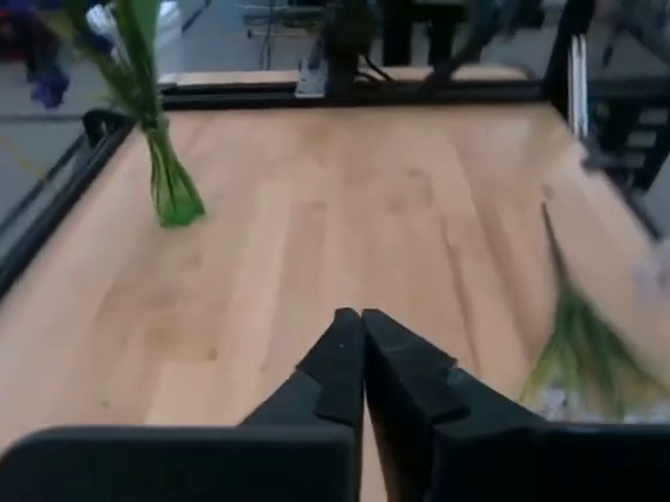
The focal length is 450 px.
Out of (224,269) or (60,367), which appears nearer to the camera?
(60,367)

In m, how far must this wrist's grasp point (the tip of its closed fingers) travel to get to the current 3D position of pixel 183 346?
0.36

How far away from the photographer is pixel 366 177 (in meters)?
0.64

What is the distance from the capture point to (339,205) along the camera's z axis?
59.0cm

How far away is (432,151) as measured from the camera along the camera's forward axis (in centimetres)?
68.7

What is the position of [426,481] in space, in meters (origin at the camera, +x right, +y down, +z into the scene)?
(0.012, 0.031, 0.060)

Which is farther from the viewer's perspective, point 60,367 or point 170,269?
point 170,269

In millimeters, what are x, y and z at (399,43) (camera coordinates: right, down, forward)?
(168, -543, 1193)

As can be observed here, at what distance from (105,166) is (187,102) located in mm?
213

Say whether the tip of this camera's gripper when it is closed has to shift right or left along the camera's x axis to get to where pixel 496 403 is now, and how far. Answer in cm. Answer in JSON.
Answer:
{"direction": "right", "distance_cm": 1.7}

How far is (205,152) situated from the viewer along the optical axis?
2.301 feet

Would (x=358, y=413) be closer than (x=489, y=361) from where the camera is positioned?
Yes

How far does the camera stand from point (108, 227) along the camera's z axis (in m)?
0.56

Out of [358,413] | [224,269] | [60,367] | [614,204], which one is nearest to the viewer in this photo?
[358,413]

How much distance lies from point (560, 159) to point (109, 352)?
633mm

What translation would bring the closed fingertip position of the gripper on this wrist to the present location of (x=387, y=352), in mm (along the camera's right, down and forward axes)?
(4, -2, -30)

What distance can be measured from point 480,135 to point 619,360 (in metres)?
0.42

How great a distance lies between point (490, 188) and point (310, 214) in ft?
0.80

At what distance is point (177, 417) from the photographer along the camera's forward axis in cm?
37.4

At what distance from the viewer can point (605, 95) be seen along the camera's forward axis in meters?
0.78

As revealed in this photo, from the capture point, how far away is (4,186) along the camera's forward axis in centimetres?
218.3

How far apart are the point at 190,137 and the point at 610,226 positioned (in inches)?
24.32

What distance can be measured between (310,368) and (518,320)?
0.42m

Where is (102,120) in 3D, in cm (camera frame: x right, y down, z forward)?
(-39.7, -22.3, 75.1)

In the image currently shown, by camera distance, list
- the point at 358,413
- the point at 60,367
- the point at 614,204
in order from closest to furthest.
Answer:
the point at 358,413, the point at 60,367, the point at 614,204

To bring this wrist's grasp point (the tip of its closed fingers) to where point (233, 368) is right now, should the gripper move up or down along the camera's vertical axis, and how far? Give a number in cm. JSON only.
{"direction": "down", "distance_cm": 8.8}

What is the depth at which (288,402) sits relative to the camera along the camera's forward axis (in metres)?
0.06
